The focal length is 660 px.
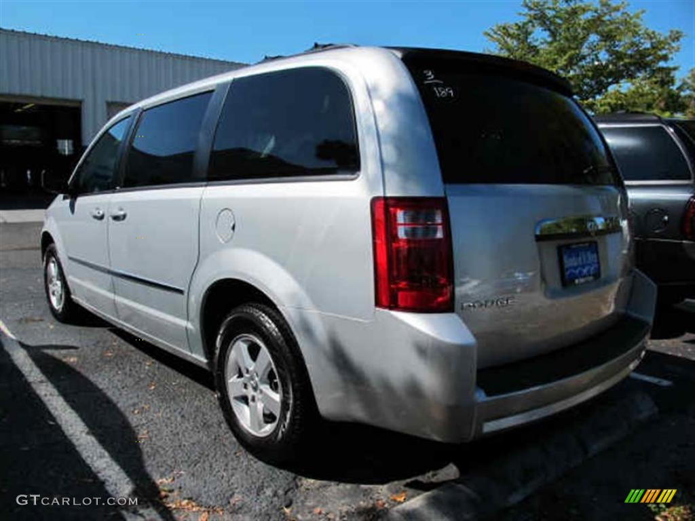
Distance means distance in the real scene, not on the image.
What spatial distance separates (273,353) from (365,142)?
3.42ft

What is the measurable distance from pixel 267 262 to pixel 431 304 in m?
0.87

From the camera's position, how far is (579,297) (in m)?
2.98

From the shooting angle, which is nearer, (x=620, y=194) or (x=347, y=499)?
(x=347, y=499)

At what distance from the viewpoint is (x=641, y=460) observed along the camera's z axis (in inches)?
131

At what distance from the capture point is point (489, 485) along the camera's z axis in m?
2.88

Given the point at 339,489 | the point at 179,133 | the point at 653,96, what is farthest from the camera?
the point at 653,96

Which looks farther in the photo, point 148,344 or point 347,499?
point 148,344

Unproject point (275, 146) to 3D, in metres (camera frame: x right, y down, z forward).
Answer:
(-0.35, -0.54, 3.13)

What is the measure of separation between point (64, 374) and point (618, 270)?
140 inches

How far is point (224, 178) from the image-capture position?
3.38 meters

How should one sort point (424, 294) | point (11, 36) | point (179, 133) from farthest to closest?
point (11, 36) → point (179, 133) → point (424, 294)

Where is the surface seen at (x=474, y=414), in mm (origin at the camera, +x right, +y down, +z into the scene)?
(473, 574, 2447)

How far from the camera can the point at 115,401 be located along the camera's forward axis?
3963 mm

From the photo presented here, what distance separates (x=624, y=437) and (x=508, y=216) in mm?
1699

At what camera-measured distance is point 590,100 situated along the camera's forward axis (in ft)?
96.2

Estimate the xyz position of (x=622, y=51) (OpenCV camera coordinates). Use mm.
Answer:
(12019, -9144, 28609)

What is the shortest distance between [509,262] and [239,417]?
5.15ft

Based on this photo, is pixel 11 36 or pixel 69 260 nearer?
pixel 69 260

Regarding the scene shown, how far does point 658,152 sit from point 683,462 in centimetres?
297

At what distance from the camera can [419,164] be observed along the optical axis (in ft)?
8.35

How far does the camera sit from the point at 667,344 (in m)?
5.39

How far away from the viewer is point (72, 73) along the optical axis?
18.9 metres
